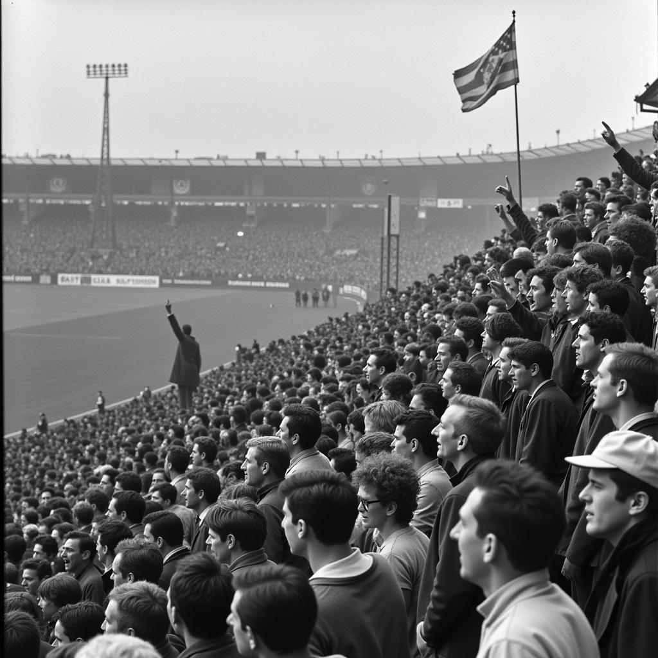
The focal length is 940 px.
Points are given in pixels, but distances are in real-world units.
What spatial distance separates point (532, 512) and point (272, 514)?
3067 mm

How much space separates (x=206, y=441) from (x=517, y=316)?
3.42 meters

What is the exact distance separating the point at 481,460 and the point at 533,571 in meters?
1.68

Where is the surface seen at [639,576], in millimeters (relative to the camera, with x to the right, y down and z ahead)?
(992, 789, 3000)

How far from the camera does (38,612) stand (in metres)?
5.66

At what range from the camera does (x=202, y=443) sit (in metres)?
8.98

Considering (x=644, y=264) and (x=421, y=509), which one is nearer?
(x=421, y=509)

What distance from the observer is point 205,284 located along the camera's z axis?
72.4 m

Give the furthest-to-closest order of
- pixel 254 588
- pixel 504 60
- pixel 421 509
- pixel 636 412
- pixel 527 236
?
pixel 504 60 → pixel 527 236 → pixel 421 509 → pixel 636 412 → pixel 254 588

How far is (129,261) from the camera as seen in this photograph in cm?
7719

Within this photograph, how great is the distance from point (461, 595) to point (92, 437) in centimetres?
1860

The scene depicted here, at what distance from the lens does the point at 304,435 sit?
617 cm

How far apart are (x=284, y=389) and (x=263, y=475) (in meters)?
9.20

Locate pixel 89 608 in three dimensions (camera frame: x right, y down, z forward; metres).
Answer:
(-1.18, 1.38, 4.64)

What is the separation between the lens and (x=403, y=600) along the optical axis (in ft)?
12.0

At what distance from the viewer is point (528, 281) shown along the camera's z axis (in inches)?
302

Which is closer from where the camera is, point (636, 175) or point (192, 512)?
point (192, 512)

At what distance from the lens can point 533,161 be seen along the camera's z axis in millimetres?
69688

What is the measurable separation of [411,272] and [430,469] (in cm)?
6678

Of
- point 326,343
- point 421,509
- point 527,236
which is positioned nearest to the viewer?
point 421,509

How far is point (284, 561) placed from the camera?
541 centimetres

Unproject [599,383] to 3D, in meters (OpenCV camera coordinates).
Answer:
(1.13, 0.23, 3.91)

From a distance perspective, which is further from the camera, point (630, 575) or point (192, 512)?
point (192, 512)
